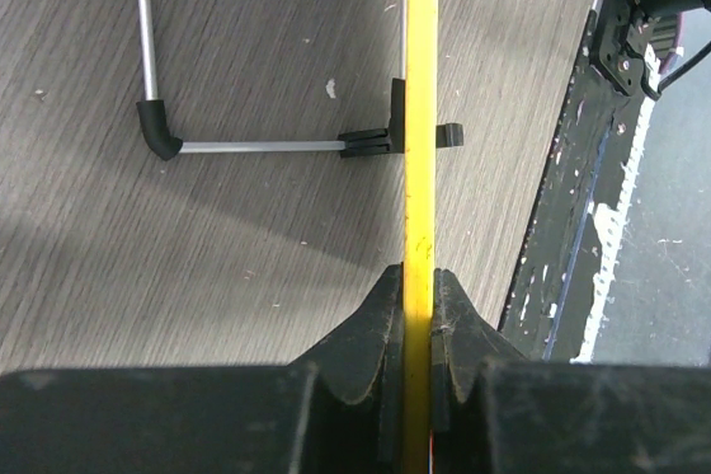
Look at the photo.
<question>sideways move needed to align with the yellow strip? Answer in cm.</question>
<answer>0.2 right</answer>
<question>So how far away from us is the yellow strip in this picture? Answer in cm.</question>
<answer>10.5</answer>
